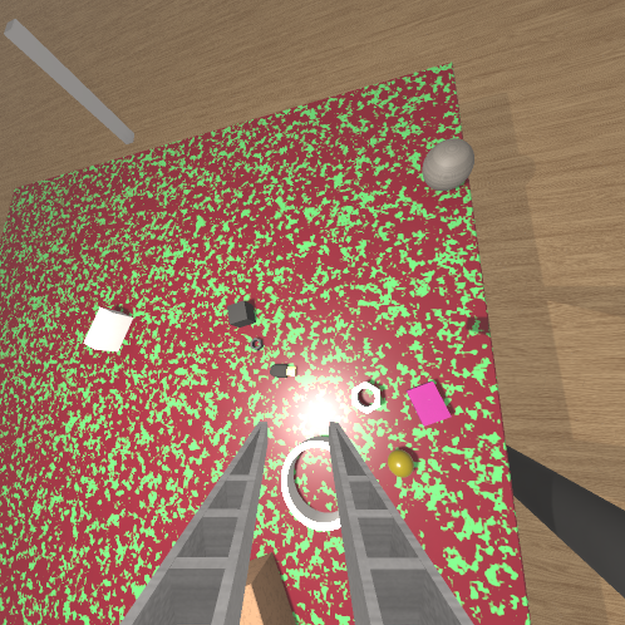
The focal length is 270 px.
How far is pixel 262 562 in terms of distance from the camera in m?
0.306

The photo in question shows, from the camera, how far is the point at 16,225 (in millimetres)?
610

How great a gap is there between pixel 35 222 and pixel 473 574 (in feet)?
3.192

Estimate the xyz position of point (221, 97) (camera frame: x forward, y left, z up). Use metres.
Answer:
(1.775, 0.609, 1.412)

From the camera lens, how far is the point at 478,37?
139.3 centimetres

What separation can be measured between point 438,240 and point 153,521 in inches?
21.42

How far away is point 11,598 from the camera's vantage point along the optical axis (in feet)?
1.299

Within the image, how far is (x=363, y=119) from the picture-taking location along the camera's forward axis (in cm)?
43.0

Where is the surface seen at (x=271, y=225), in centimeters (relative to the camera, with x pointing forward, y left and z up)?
(42.9, 6.8, 13.8)

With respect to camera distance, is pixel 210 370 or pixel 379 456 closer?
pixel 379 456

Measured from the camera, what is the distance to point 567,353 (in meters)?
1.015

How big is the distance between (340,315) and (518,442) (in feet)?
3.361

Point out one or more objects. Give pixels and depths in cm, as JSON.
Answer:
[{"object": "nut", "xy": [358, 402], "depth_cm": 32.2}, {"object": "ball", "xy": [400, 463], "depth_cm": 28.9}, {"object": "USB stick", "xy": [283, 370], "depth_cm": 36.3}, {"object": "block", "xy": [428, 403], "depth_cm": 30.5}, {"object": "box", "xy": [266, 621], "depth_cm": 26.6}]

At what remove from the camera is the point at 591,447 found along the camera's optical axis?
0.941m

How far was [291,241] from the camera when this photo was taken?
413mm

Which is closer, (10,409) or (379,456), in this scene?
(379,456)

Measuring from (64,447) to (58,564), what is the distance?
165 millimetres

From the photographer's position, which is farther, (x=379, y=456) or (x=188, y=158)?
(x=188, y=158)
